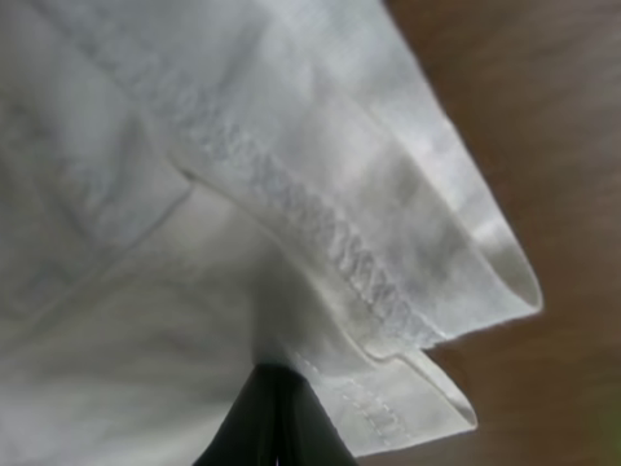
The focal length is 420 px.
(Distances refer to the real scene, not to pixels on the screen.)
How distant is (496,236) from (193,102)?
51 millimetres

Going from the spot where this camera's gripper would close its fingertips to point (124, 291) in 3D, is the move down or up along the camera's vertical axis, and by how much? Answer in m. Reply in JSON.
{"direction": "up", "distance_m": 0.023}

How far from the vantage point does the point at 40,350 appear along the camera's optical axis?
3.64 inches

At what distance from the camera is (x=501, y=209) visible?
6.6 cm

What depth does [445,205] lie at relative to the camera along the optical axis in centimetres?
6.6

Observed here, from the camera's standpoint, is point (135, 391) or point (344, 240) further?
point (135, 391)

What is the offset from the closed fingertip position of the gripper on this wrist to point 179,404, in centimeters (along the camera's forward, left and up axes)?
(0.9, 2.5, -0.9)

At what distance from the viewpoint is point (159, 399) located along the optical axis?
0.336 feet

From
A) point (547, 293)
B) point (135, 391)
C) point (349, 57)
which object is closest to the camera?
point (349, 57)

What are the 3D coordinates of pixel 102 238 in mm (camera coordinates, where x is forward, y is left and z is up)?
(72, 37, -1)

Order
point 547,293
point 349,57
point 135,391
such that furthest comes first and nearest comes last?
point 135,391
point 547,293
point 349,57

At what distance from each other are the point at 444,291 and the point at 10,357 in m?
0.099

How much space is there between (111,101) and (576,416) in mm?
113

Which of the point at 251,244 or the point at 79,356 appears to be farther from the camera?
the point at 79,356

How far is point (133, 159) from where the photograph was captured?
64 millimetres

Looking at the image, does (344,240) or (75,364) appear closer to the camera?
(344,240)

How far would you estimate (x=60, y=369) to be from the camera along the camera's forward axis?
9.7 centimetres

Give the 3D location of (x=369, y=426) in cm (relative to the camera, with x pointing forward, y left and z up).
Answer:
(10.4, -1.4, -4.7)

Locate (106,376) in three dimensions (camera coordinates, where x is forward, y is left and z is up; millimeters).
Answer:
(98, 49, -35)

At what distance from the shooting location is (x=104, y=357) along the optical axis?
0.307ft

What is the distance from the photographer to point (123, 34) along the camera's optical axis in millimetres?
54

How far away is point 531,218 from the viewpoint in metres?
0.066

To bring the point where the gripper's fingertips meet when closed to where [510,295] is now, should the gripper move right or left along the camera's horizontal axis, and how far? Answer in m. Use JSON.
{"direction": "right", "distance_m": 0.043}

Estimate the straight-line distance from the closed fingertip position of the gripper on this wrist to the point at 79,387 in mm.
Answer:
51

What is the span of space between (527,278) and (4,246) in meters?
0.095

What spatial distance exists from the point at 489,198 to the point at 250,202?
0.120 feet
